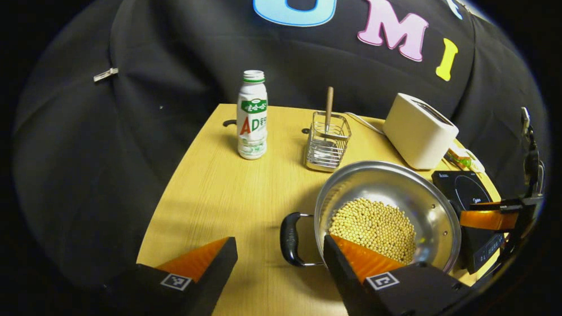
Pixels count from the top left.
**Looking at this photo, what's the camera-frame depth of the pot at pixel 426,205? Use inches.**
9.7 inches.

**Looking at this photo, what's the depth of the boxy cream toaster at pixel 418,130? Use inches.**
14.7 inches.

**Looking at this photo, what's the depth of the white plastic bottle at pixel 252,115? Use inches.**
12.4 inches.

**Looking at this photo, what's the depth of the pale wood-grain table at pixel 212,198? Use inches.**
11.4 inches.

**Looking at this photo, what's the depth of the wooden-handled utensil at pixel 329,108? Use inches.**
15.0 inches.

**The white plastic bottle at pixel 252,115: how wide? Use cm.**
5.6 centimetres.

